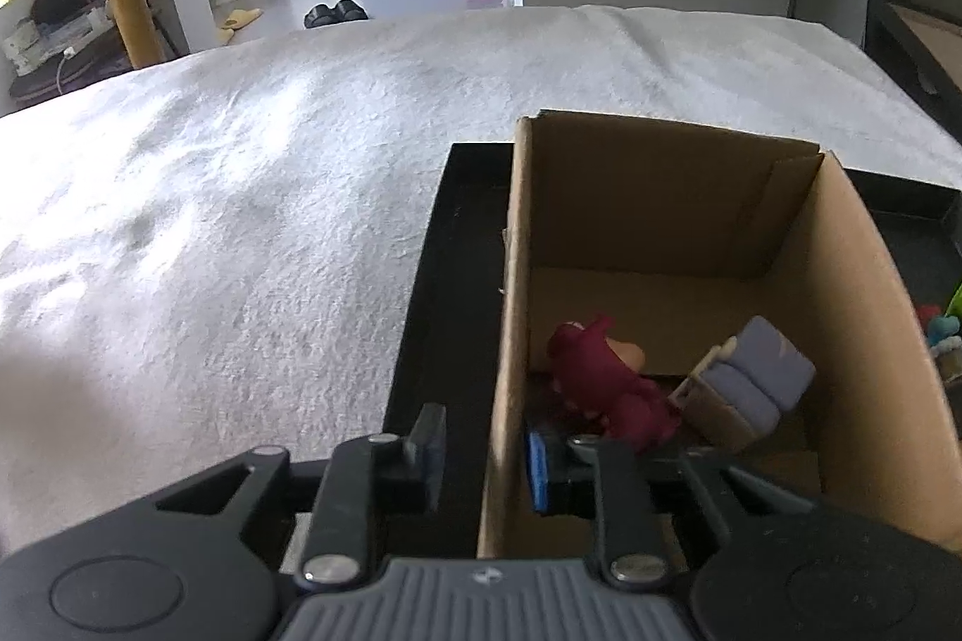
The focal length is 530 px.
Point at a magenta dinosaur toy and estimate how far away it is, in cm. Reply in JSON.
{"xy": [595, 382], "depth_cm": 19.7}
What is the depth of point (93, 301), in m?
0.301
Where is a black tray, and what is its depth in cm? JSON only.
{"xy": [932, 232], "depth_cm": 29.1}
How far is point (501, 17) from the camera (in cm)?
58.3
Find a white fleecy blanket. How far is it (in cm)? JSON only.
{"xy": [180, 255], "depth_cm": 32.2}
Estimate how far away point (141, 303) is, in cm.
29.3
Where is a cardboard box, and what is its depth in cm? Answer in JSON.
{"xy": [681, 232], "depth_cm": 24.3}
